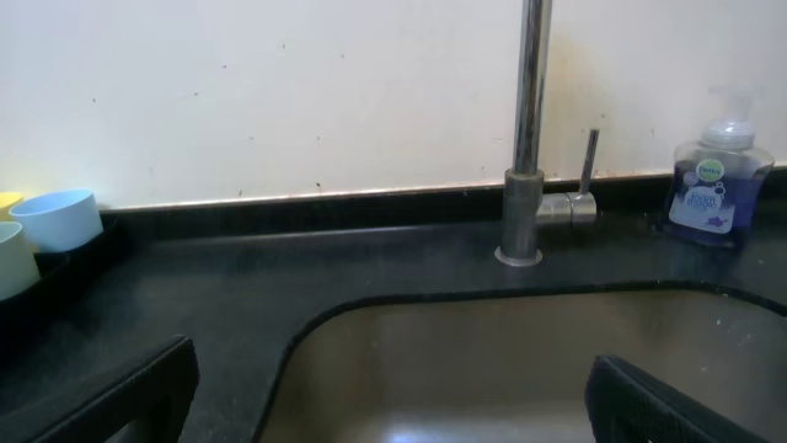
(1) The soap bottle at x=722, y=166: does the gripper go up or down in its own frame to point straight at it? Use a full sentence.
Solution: To aim directly at the soap bottle at x=722, y=166, the end effector must shift, in its own frame, down.
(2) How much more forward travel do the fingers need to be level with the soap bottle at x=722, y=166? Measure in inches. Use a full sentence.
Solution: The along-axis distance from the fingertips to the soap bottle at x=722, y=166 works out to 12.1 inches.
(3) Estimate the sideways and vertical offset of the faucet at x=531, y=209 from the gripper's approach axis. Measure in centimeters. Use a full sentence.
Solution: To center the faucet at x=531, y=209 on the tool axis, the gripper moves 12.8 centimeters to the right and 9.2 centimeters down.
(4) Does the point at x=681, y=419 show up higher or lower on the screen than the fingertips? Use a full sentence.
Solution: The point at x=681, y=419 is lower in the image.
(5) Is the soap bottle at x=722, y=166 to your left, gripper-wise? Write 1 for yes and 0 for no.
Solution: 0
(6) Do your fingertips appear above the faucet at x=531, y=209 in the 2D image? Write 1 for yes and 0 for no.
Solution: 0.
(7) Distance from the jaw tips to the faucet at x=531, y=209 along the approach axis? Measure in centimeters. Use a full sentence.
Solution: Moving straight along its axis, the tool tip reaches the level of the faucet at x=531, y=209 after 27.8 centimeters.
